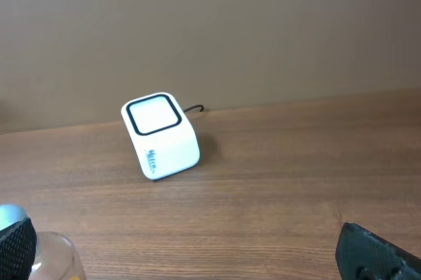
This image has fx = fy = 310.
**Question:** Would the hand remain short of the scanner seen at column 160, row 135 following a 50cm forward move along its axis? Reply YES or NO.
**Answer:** NO.

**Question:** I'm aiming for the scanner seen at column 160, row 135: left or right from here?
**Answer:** Left.

